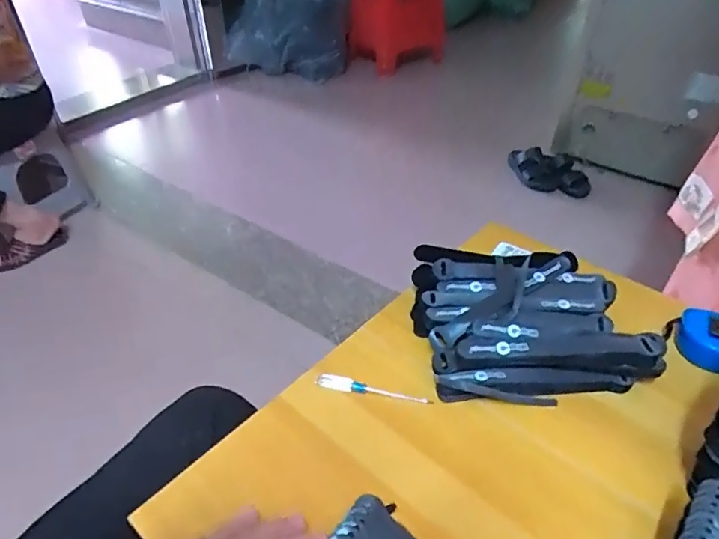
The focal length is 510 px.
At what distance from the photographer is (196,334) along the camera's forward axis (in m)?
1.507

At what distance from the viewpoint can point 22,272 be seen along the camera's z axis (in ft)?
4.825

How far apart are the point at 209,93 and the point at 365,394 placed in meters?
2.160

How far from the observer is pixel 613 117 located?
1.702m

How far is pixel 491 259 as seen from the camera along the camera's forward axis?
613 millimetres

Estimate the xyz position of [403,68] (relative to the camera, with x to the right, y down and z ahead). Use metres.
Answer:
(0.218, -0.999, 2.556)

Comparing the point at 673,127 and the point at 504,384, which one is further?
the point at 673,127

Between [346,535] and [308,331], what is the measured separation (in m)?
0.919

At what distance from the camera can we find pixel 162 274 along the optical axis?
5.029 feet

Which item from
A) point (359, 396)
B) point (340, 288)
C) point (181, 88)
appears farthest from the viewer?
point (181, 88)

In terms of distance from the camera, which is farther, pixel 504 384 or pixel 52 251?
pixel 52 251

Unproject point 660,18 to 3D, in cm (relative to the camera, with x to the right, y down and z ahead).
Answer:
(92.4, -77.2, 158.0)

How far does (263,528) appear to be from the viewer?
15.30 inches

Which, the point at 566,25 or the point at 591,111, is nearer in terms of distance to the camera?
the point at 591,111

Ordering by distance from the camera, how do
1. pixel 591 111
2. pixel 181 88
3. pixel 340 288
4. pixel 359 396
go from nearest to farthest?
pixel 359 396 → pixel 340 288 → pixel 591 111 → pixel 181 88

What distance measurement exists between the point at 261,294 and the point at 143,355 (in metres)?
0.376

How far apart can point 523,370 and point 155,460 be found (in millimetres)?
379

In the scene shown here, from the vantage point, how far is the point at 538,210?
182.2cm

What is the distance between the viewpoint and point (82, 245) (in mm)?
1514

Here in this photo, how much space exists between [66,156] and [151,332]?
63.8cm

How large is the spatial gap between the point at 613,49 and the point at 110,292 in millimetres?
1735

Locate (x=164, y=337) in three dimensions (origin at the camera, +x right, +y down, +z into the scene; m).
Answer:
(-0.566, 0.197, 1.492)

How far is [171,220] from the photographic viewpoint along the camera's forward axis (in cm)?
161.6
